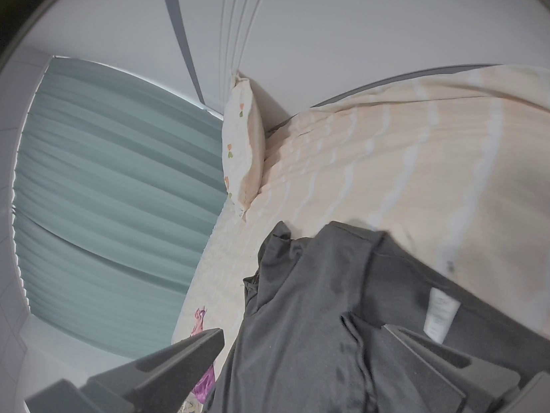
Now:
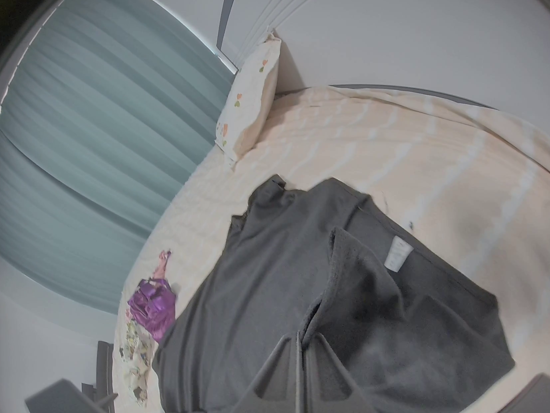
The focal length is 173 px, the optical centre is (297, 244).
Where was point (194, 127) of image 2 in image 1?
[205, 182]
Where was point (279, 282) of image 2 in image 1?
[301, 355]
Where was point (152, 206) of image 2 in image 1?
[184, 261]
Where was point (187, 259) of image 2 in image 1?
[218, 319]
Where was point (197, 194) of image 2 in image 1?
[219, 248]
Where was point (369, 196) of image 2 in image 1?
[386, 233]
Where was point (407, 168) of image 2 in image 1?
[425, 180]
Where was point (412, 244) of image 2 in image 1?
[457, 298]
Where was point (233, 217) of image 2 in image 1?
[245, 280]
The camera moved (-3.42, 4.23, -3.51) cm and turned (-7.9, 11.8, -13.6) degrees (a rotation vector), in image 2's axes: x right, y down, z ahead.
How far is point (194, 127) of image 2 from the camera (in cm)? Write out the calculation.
Match in image 1: (205, 182)
Lens distortion: too large to triangulate
Depth by eye ≈ 106.7 cm
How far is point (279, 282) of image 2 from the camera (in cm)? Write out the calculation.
Match in image 1: (301, 355)
Lens distortion: too large to triangulate
Depth by eye ≈ 21.6 cm
